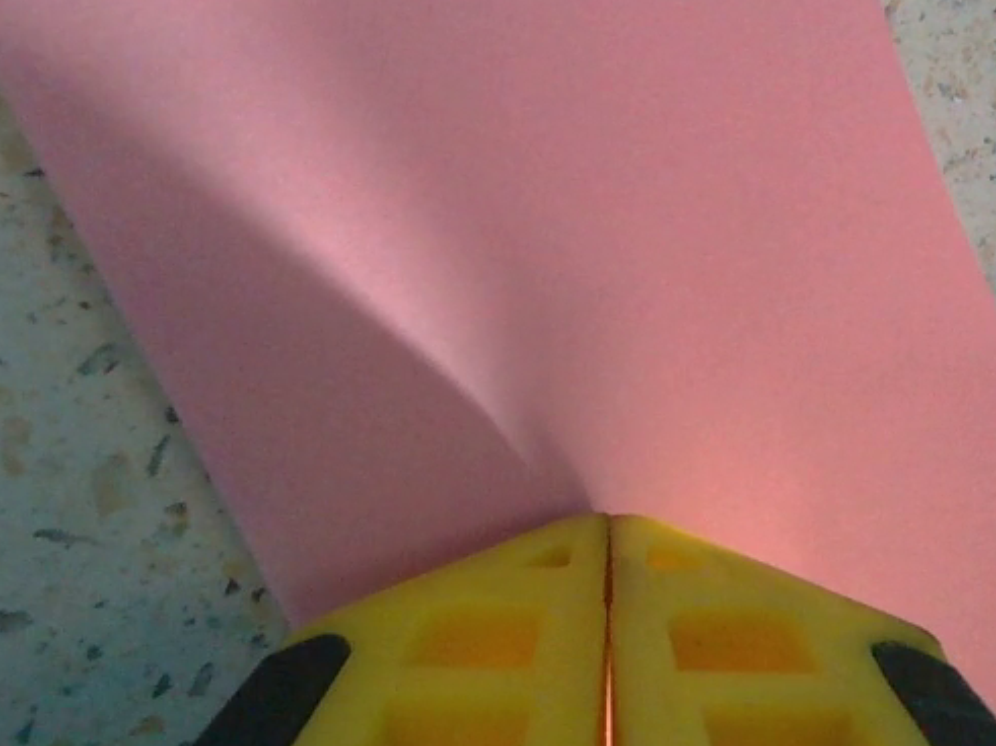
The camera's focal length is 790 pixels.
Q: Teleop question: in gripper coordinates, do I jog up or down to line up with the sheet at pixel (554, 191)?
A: up
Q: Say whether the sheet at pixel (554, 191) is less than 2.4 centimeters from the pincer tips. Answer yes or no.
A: no
